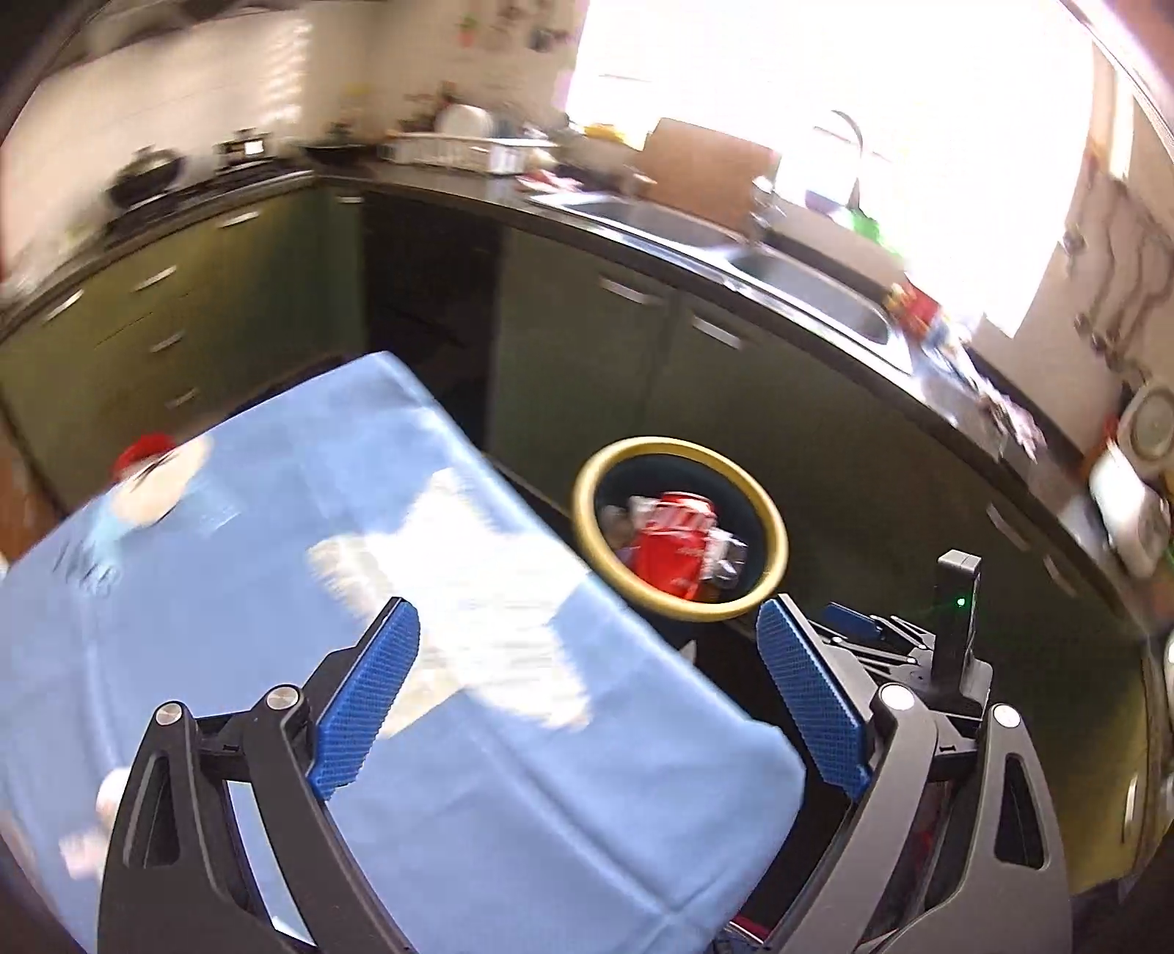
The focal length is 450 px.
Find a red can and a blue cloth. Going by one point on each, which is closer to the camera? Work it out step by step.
Red can: at (670, 544), depth ≈ 42.8 cm
Blue cloth: at (625, 826), depth ≈ 21.0 cm
Comparison: 21.0 < 42.8
Closer to the camera: blue cloth
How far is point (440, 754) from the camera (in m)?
0.223
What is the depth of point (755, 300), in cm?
61.6
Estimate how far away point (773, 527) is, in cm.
47.2
